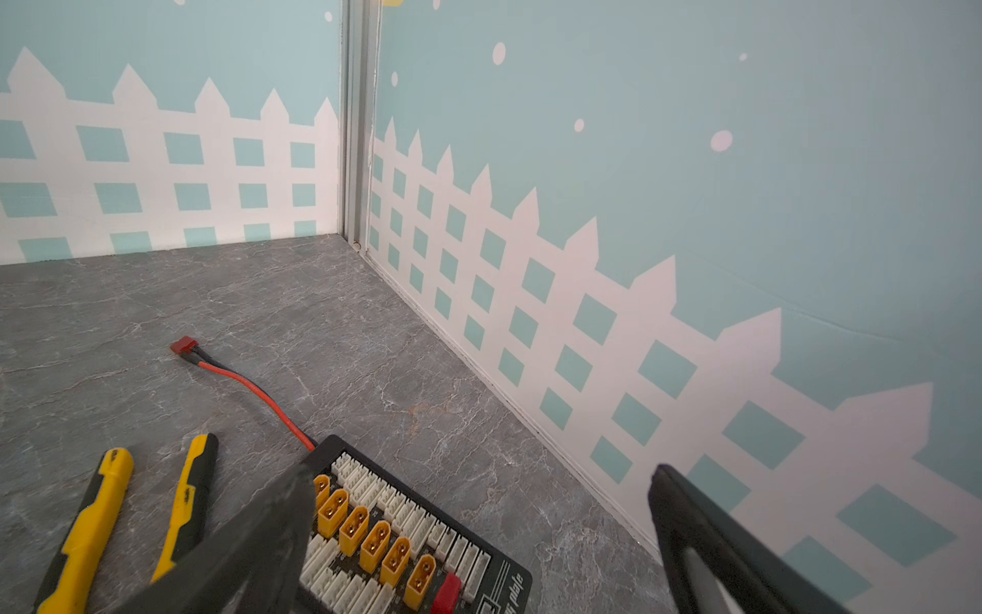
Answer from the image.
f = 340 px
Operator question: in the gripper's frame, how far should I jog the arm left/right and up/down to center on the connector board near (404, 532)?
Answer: left by 4.5 cm, then down by 10.3 cm
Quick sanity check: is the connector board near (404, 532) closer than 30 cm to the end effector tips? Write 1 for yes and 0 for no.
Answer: 1
